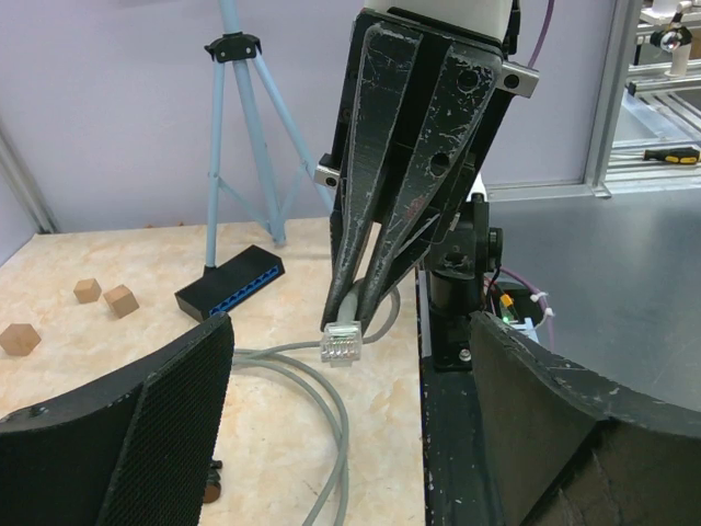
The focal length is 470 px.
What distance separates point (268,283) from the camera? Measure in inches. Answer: 26.6 inches
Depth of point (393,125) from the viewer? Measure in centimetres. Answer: 19.0 centimetres
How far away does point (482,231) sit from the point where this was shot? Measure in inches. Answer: 18.8 inches
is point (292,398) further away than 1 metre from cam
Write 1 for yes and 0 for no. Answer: 0
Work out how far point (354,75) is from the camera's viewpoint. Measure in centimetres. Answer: 19.7 centimetres
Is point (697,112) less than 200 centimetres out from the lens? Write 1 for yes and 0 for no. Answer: 1
